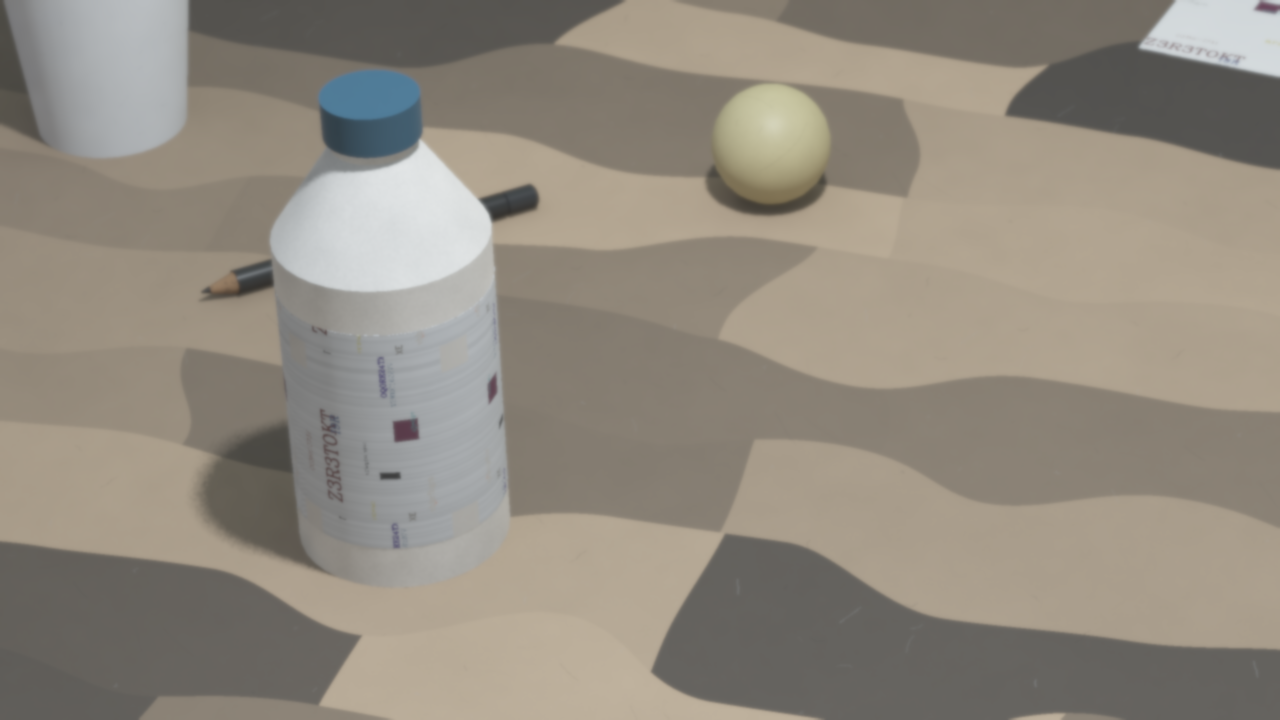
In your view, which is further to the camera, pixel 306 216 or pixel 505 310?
pixel 505 310

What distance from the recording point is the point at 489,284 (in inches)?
43.91

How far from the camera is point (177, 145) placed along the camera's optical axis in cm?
138.2

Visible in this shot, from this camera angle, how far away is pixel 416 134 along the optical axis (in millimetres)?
1089

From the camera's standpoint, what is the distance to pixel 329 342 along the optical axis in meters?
1.101

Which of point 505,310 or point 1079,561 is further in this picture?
point 505,310

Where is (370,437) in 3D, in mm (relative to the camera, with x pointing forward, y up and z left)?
(1116, -23, 81)

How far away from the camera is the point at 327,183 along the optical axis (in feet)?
3.585

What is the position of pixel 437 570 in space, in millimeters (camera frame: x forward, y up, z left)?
(1146, -65, 63)

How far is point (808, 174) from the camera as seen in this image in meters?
1.313

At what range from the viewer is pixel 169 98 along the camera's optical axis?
137.5cm

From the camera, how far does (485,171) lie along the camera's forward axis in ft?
4.456

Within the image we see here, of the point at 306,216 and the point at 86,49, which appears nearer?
the point at 306,216

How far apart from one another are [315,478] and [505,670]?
86 millimetres

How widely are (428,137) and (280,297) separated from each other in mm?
278

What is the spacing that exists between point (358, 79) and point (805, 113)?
0.257 metres

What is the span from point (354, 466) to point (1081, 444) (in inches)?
9.53

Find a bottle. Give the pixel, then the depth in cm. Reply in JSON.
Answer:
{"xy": [390, 348], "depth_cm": 109.8}
